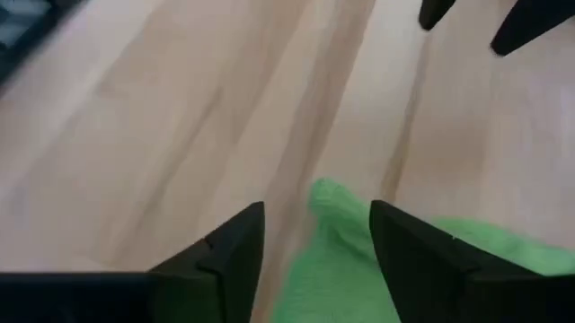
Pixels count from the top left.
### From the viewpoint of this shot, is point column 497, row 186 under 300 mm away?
yes

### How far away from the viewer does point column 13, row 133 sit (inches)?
I'd estimate 6.1 in.

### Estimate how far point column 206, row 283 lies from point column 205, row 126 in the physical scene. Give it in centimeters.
Estimated: 12.8 cm.

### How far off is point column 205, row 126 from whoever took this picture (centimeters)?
Its depth is about 16.7 cm.

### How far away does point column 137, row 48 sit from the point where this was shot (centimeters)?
18.4 cm.

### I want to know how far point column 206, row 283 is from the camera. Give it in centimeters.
Point column 206, row 283 sits about 5.2 cm away.

